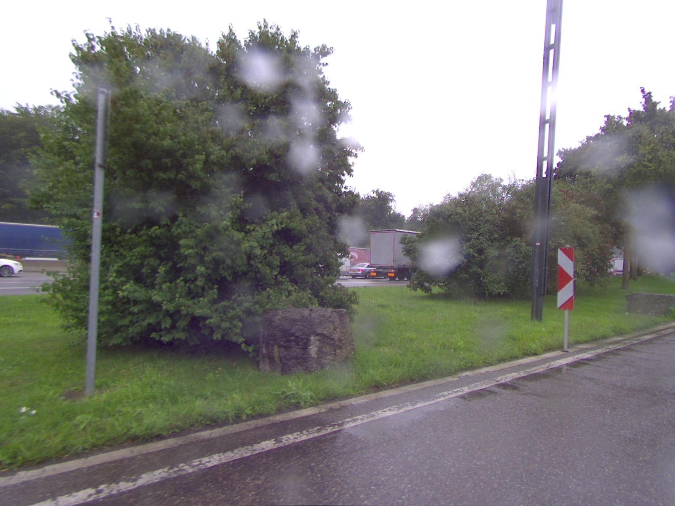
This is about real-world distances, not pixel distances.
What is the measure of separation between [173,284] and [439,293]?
11.2 meters

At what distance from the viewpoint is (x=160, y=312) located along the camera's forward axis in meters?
5.25

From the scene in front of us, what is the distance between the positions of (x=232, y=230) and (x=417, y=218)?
10557mm

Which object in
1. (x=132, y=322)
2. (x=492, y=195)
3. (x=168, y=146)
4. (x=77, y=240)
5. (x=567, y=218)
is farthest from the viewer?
(x=492, y=195)

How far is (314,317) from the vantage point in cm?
504

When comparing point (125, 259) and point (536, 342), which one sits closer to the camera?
point (125, 259)

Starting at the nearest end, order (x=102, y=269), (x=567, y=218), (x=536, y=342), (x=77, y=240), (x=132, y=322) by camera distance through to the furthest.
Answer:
(x=132, y=322) < (x=102, y=269) < (x=77, y=240) < (x=536, y=342) < (x=567, y=218)

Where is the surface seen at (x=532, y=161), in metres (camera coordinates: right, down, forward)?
(3.29, -1.48, 7.22)

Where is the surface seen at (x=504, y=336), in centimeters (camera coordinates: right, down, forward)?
(289, 139, 736)

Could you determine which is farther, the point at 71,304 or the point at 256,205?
the point at 256,205

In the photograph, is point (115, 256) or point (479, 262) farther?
point (479, 262)

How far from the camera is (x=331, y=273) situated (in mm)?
7666

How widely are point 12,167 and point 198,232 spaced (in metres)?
92.1

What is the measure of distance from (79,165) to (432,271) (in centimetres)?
1094

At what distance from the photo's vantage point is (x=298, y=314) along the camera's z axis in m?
4.98

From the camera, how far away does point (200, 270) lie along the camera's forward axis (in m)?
5.11

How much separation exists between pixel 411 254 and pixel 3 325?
37.9 feet

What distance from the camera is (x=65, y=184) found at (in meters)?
5.15

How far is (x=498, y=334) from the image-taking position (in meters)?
7.42

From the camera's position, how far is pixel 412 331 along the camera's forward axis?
26.2ft

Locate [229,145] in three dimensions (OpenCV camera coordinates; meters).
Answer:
(-1.41, -1.34, 5.35)

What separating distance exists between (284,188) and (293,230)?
46.8 inches

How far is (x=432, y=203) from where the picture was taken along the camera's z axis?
16.1 m
